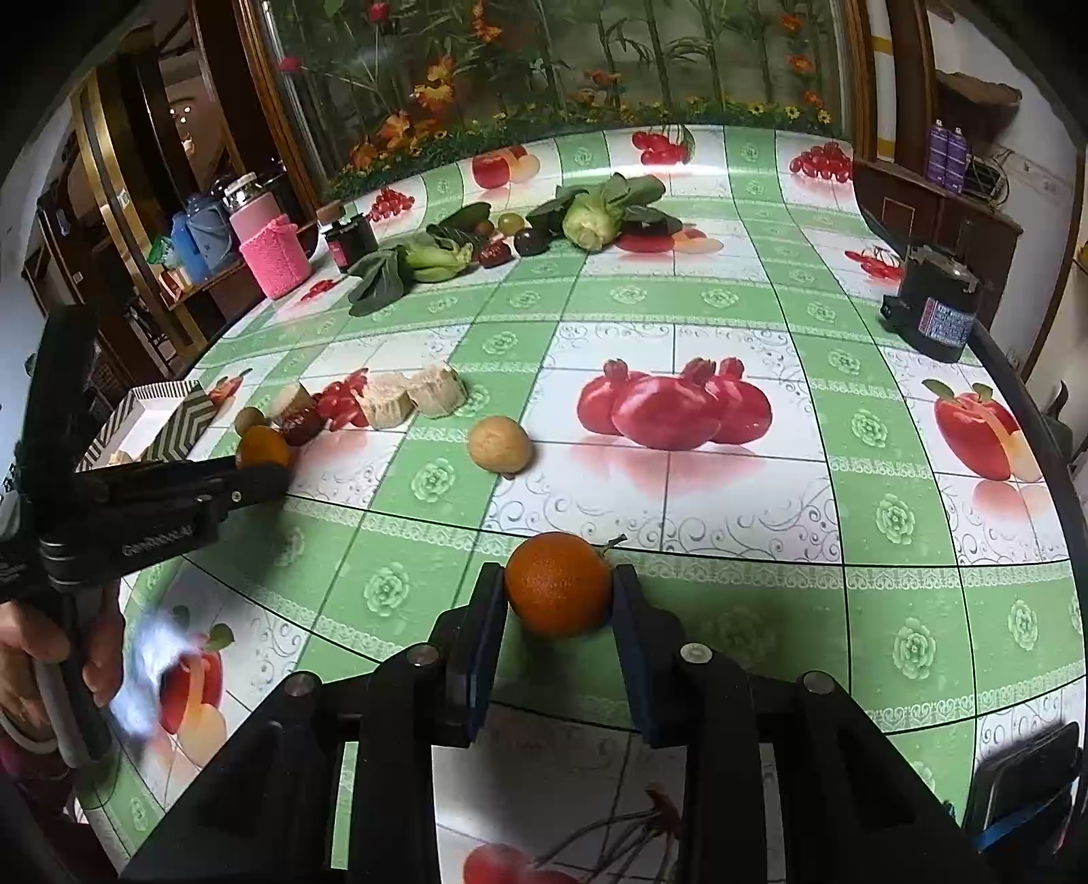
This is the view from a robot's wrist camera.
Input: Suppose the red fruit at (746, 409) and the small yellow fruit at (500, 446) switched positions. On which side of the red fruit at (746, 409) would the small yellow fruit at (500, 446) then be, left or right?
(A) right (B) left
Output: (A)
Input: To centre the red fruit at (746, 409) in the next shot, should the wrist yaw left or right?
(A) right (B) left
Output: (A)
